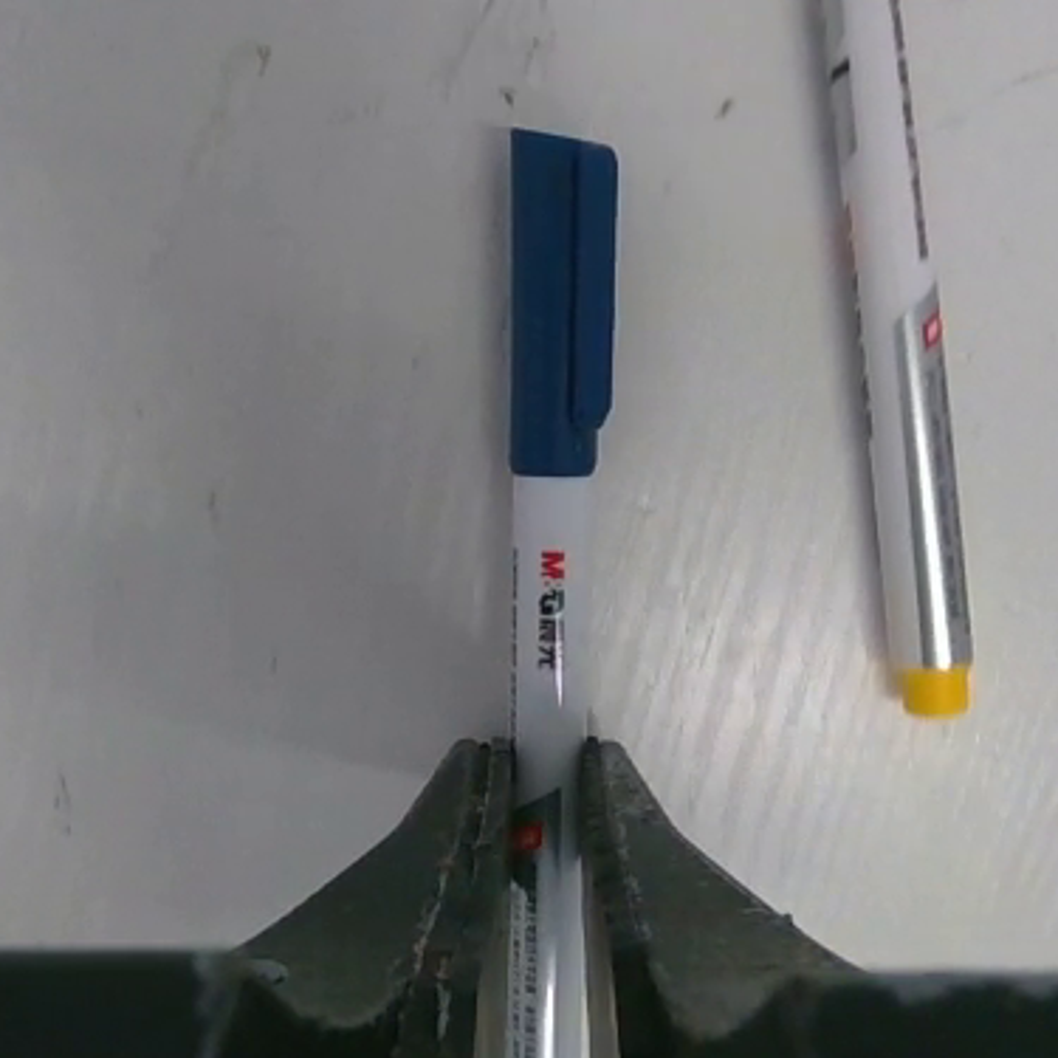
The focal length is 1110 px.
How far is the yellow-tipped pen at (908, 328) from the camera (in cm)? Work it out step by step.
Physical size ~ 1.0 cm
Edge pixels: (860, 334), (944, 325)
Apparent size = sqrt((944 - 860)**2 + (334 - 325)**2) = 84 px
Distance from the camera = focal length * physical size / apparent size = 1110 * 1.0 / 84 = 13.2 cm
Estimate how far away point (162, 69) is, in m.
0.131
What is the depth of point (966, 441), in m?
0.151
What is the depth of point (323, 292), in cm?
13.8
